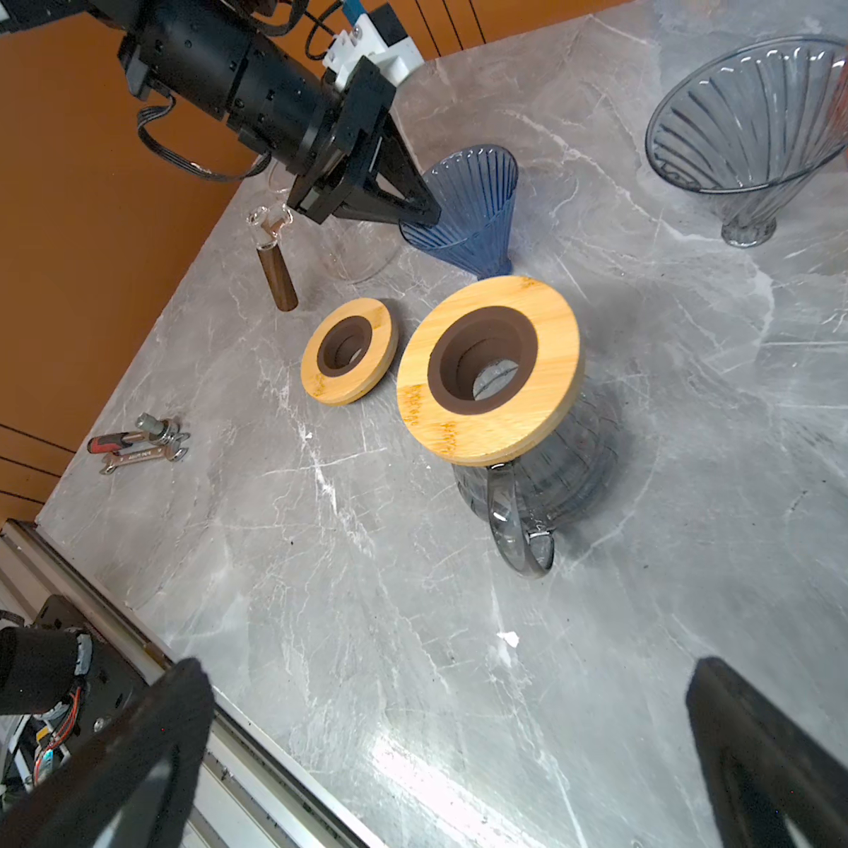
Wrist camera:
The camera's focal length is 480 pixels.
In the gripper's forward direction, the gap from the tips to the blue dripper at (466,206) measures 14.0 inches.
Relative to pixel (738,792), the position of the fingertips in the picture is higher.
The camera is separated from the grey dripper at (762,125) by 11.7 inches.
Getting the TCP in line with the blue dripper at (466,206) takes 0.5 inches right and 2.0 inches up.
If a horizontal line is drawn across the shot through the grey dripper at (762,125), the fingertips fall below it.
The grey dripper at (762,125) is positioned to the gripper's right.
